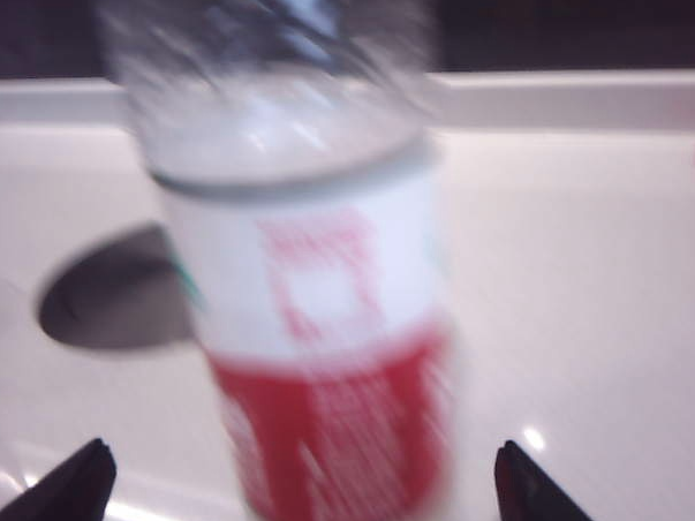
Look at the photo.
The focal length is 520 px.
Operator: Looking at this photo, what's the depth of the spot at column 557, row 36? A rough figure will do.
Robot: ~19 inches
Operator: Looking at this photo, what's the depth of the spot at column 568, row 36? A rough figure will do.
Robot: ~19 inches
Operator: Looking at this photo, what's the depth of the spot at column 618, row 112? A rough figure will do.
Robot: ~19 inches
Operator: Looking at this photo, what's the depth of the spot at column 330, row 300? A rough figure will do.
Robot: ~4 inches
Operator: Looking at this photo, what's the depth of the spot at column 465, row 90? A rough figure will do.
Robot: ~20 inches
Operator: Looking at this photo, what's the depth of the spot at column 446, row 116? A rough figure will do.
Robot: ~21 inches
